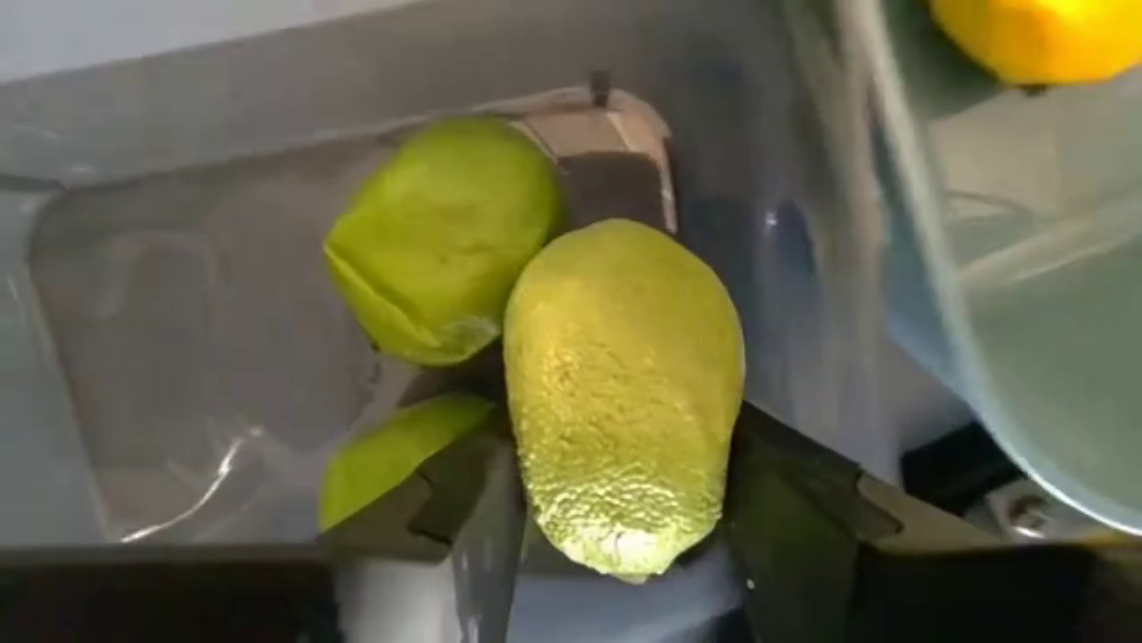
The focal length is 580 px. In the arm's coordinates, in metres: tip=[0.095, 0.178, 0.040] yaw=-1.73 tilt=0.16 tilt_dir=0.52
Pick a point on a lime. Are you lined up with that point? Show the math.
Lime: at (625, 393)
Going straight down, the gripper lands at: (626, 420)
Gap right in the picture ≈ 0.001 m
Gap up in the picture ≈ 0.013 m
Picture right, in the arm's axes = (cos(yaw), sin(yaw)) = (cos(-1.73), sin(-1.73)) = (-0.159, -0.987)
Picture up, in the arm's axes = (-sin(yaw), cos(yaw)) = (0.987, -0.159)
Move = gap right × picture right + gap up × picture up = 0.001 × (-0.159, -0.987) + 0.013 × (0.987, -0.159) = (0.013, -0.003) m
Target = tip + move = (0.095, 0.178) + (0.013, -0.003) = (0.108, 0.175) m
Length of the move = √(0.013² + (-0.003)²) = 0.013 m
Lined up (within 0.02 m)? 0.013 < 0.02, so yes
